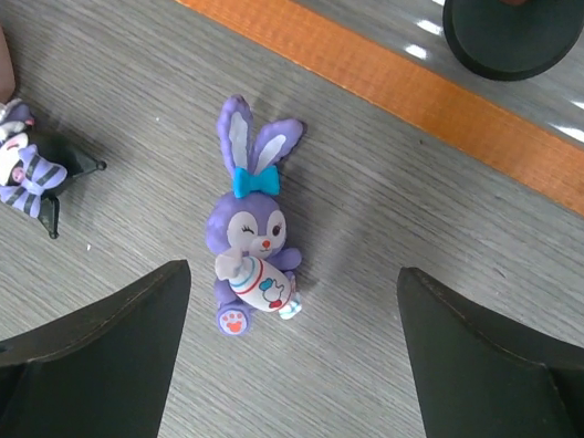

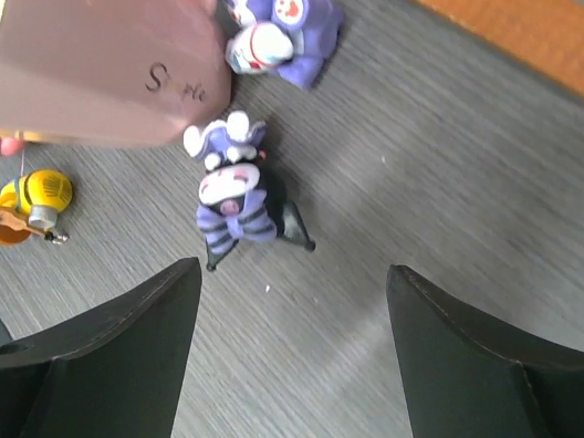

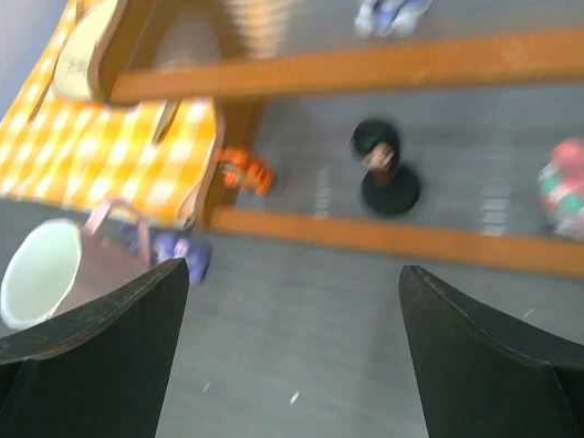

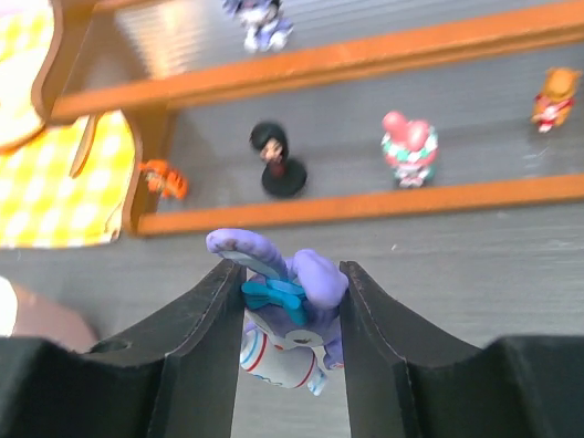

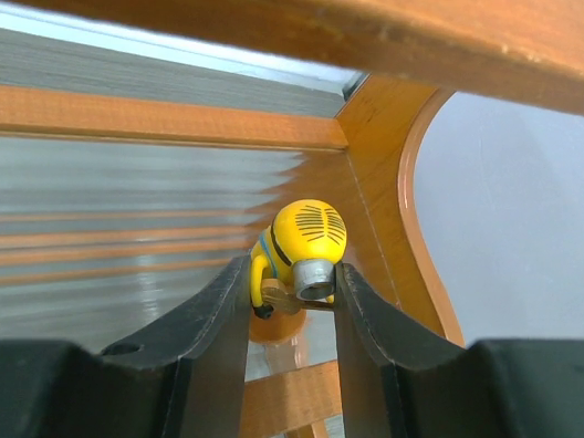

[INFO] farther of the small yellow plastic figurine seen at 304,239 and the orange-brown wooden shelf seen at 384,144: orange-brown wooden shelf
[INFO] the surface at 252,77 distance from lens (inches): 19
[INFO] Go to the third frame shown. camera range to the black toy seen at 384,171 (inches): 12
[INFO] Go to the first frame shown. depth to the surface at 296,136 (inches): 7
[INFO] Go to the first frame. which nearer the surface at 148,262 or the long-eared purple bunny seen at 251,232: long-eared purple bunny seen at 251,232
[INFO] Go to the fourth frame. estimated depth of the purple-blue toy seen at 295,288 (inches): 5
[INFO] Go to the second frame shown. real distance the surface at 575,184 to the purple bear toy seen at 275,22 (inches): 5
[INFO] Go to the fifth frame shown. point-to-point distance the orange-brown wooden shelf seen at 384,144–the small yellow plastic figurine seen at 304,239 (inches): 4
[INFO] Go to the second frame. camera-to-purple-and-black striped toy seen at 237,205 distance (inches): 7
